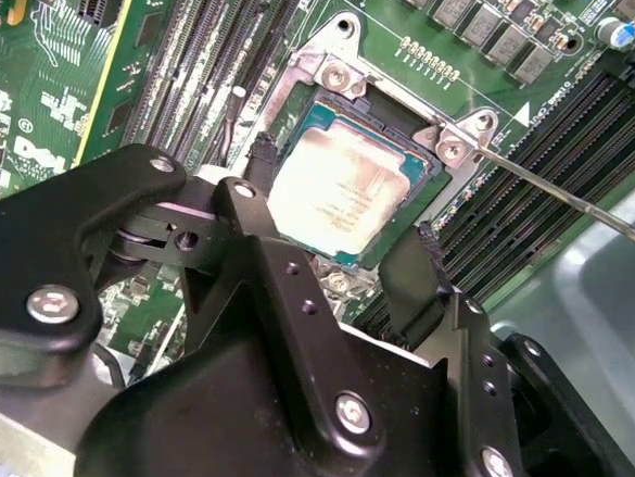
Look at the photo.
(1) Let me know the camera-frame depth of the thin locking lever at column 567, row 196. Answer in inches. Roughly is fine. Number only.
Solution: 4
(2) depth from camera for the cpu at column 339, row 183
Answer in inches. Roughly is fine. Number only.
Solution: 6
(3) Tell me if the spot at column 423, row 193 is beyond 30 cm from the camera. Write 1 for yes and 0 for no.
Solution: 0
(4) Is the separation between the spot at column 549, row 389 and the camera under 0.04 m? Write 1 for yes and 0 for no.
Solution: 0
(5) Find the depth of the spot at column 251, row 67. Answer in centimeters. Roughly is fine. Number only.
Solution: 14
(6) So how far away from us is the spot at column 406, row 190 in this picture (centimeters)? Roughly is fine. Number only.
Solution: 15
